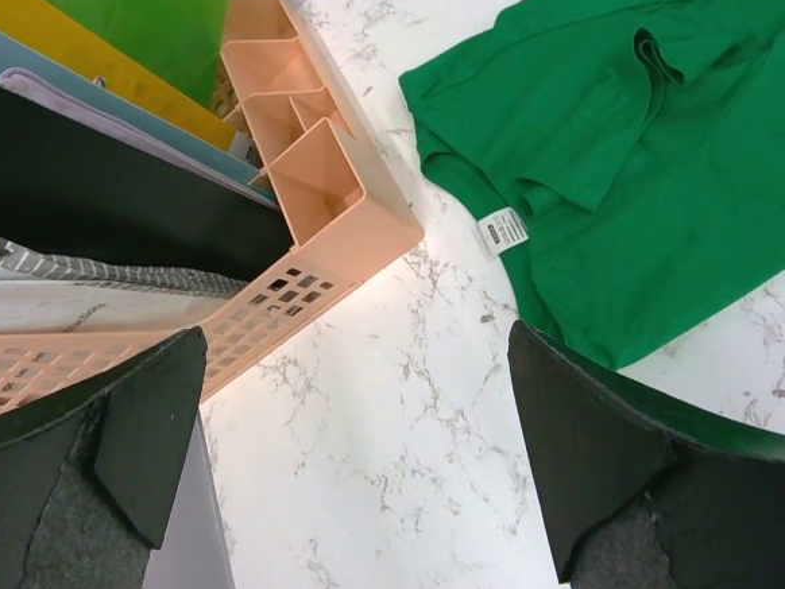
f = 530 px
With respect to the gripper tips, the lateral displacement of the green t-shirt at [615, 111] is 17.3 centimetres to the right.
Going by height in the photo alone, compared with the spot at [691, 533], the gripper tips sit higher.
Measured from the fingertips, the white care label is 25.9 centimetres away.
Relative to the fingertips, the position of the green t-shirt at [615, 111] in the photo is higher.
